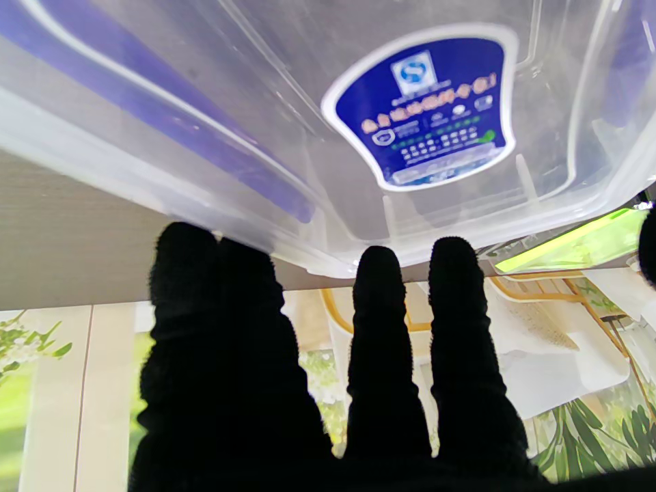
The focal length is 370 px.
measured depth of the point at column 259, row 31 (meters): 0.120
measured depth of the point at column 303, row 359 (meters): 0.447
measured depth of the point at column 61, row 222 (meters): 0.236
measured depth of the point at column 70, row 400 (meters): 0.364
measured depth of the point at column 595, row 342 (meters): 0.568
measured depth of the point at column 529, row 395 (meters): 0.490
